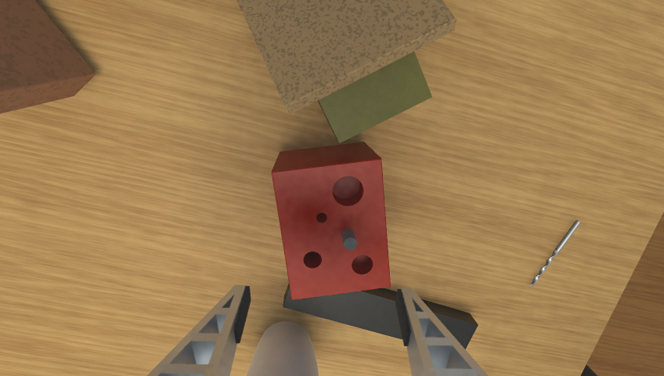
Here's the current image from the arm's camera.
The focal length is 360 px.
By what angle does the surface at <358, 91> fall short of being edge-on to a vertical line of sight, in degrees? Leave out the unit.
90
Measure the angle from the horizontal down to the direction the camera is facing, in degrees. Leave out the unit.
74
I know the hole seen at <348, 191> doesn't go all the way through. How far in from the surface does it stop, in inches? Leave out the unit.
0.5
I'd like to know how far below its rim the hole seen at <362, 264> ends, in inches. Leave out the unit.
0.4
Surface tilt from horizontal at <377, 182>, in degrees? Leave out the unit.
0
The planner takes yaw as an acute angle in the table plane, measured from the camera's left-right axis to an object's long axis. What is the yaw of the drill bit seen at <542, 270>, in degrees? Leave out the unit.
62
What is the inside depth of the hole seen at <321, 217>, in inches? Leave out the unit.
0.3
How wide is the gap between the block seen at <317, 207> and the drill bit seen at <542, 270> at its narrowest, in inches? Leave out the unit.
5.0
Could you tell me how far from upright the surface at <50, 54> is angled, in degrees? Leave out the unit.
18
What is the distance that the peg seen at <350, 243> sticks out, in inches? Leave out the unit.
0.5
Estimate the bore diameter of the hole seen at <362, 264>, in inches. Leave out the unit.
0.5
